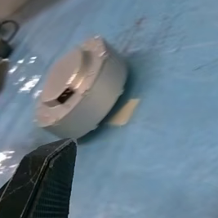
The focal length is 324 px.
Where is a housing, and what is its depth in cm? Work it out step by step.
Pixel: (79, 88)
Edge pixels: (50, 132), (111, 46)
Apparent span = sqrt((111 - 50)^2 + (132 - 46)^2) = 105 px
Physical span ≈ 8.9 cm
Depth = focal length * physical span / apparent span = 324 * 8.9 / 105 = 27.5 cm
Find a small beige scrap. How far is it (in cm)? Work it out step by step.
Pixel: (124, 112)
Edge pixels: (114, 125), (139, 100)
Apparent span = sqrt((139 - 114)^2 + (125 - 100)^2) = 35 px
Physical span ≈ 2.9 cm
Depth = focal length * physical span / apparent span = 324 * 2.9 / 35 = 26.8 cm
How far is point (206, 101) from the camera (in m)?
0.202
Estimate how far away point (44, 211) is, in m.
0.072
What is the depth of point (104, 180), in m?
0.230
